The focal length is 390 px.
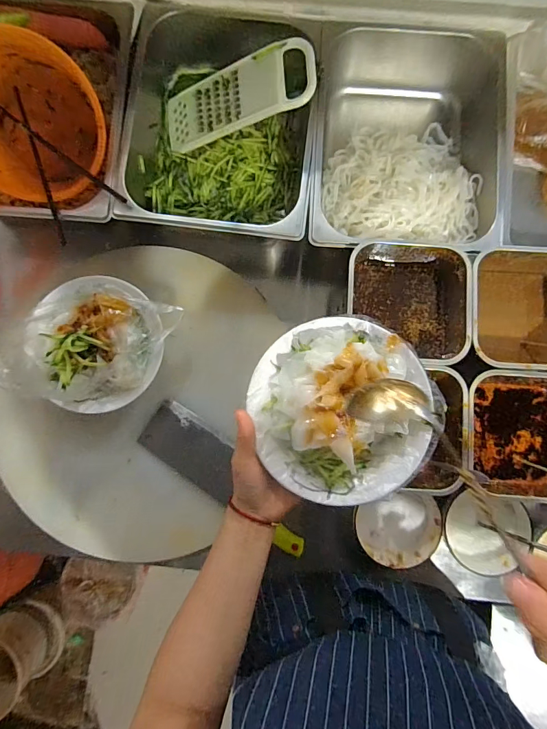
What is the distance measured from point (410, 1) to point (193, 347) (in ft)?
1.869

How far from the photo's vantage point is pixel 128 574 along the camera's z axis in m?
1.175

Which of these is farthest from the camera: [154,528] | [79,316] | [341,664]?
[154,528]

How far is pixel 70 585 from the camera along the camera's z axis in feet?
3.711

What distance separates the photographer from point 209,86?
575 mm

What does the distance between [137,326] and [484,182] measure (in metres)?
0.527

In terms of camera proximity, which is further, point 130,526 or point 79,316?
point 130,526

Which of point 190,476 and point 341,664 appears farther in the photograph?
point 190,476

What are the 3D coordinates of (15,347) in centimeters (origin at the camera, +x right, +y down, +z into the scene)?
(-32.6, -2.1, 49.4)

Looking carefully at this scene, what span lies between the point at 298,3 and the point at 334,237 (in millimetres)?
338

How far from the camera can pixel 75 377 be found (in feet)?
1.685

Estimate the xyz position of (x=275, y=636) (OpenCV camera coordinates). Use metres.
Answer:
(0.002, 0.307, 0.440)

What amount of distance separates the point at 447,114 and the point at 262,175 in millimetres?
318

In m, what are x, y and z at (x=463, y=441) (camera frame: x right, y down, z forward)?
(0.237, 0.095, 0.487)

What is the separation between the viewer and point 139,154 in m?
0.562

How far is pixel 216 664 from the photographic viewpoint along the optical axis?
1.199ft

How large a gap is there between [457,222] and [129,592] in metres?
1.293

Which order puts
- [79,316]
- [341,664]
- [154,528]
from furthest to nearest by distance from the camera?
[154,528] → [79,316] → [341,664]

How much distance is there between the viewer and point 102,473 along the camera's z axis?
58.0 cm

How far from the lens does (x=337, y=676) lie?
0.376m

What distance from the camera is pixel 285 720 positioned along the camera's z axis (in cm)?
33.1

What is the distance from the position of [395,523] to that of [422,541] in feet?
0.133

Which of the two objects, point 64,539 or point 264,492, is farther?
point 64,539
